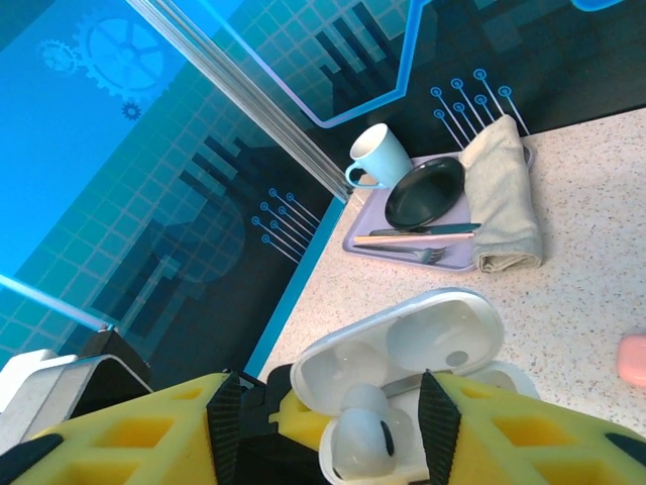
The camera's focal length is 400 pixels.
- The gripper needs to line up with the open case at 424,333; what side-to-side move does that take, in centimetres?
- Approximately 2.5 cm right.
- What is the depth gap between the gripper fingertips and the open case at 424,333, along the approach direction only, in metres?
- Still 0.014 m.
